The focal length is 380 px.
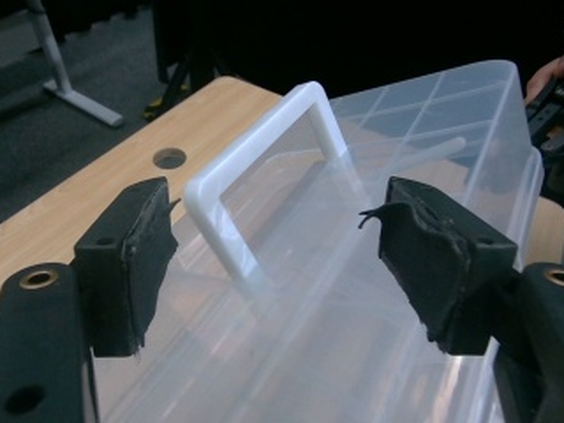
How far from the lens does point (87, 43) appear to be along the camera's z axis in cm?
208.6

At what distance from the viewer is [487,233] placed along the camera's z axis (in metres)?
0.081

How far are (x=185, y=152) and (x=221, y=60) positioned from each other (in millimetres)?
1043

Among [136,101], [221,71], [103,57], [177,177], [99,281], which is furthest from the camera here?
[103,57]

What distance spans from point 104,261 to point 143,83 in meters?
2.004

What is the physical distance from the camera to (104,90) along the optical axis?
1.786 meters

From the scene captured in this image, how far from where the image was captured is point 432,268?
8.8 cm

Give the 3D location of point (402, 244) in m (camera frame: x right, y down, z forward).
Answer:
(0.030, 0.008, 0.100)

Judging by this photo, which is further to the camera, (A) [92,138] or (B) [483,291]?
(A) [92,138]

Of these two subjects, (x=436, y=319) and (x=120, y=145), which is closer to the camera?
(x=436, y=319)

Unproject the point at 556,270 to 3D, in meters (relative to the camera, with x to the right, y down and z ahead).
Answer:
(0.049, 0.011, 0.073)

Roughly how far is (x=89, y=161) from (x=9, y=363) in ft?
5.247

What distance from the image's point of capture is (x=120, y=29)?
223.5 centimetres

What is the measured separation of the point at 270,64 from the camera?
1.351 m

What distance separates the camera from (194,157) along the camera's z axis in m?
0.568

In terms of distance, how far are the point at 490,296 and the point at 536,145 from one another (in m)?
0.311

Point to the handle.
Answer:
(300, 110)

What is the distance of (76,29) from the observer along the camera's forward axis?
2106 millimetres
